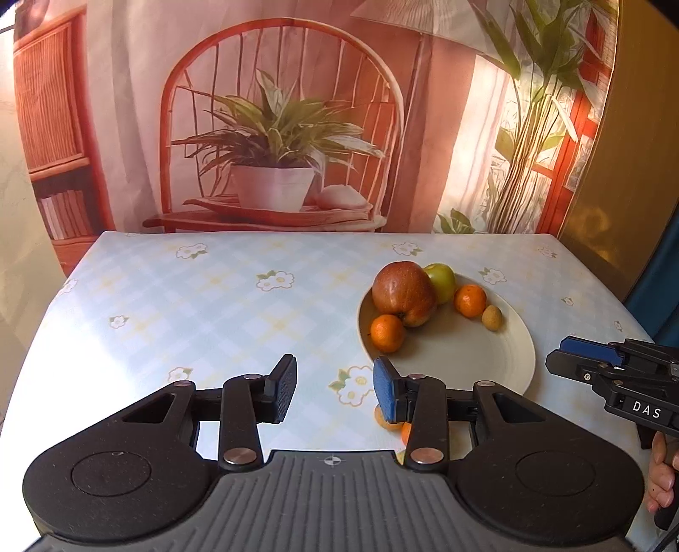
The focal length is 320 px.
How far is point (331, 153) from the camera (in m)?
0.492
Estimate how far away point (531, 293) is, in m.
0.403
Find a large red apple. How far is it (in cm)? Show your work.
Position in the image: (404, 292)
Edge pixels: (376, 276), (436, 308)
Size in pixels = sqrt((436 - 376)**2 + (308 - 276)**2) = 68 px
Actual size ~ 6.8 cm
Depth = focal length * actual size / size in pixels = 320 * 6.8 / 68 = 32.0 cm
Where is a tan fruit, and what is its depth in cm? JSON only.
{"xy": [491, 317], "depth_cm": 32.3}
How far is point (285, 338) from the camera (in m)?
0.310
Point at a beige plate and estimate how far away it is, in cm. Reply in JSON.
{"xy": [453, 349], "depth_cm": 31.0}
